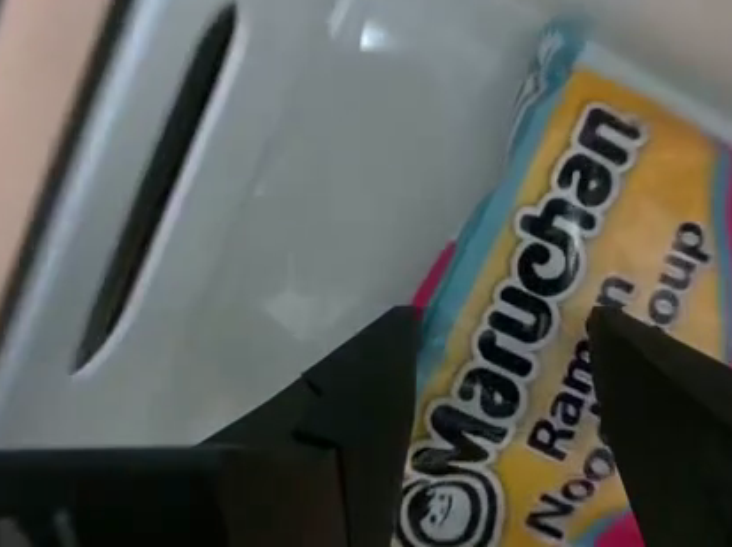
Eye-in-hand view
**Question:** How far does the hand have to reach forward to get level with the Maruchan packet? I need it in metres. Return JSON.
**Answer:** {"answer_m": 0.012}

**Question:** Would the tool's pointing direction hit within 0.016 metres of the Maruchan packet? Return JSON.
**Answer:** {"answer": false}

